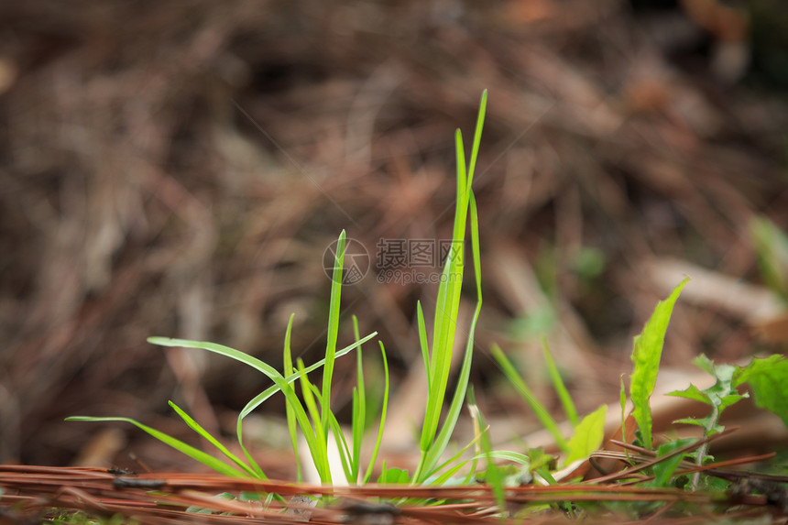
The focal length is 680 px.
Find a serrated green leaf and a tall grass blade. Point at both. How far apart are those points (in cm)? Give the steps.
Serrated green leaf: pixel (650, 362), depth ≈ 20.8 cm
Tall grass blade: pixel (333, 331), depth ≈ 21.1 cm
Gap across the image ≈ 9.8 cm
Depth gap = 21.1 − 20.8 = 0.3 cm
Total distance = √(gap across the image² + depth gap²) = √(9.8² + 0.3²) = 9.8 cm
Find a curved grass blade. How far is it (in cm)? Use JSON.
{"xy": [174, 445], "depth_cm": 19.9}
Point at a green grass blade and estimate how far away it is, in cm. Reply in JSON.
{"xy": [447, 308], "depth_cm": 21.4}
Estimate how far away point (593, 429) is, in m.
0.228
